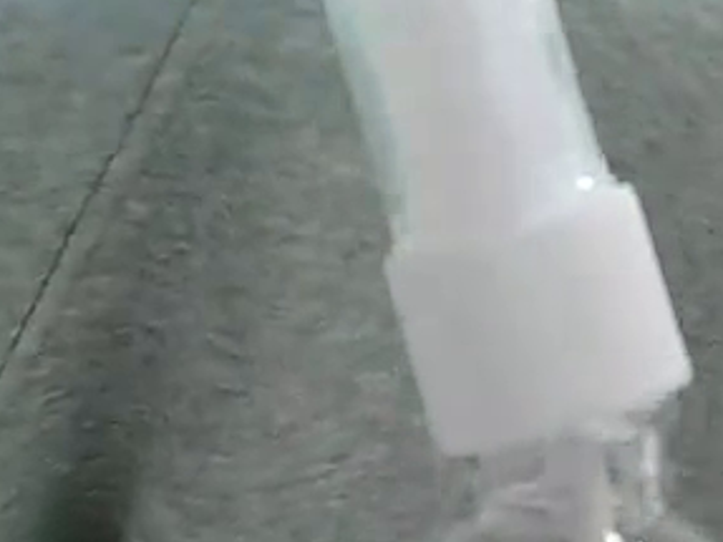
Query: How far back from the lens is the surface at (555, 276) (inches)?
Result: 3.9
Query: I want to know how far the surface at (535, 182) is from the camera. (Unit: inches)
Result: 3.9
Query: Estimate the camera's range to the surface at (270, 341). (Unit: inches)
Result: 12.3
Query: For this photo, is the surface at (447, 286) or the surface at (348, 301) closer to the camera?
Result: surface at (447, 286)
Query: What is the depth separation between the surface at (512, 255) and the surface at (696, 56), the farther of the two (inches)?
Result: 7.7
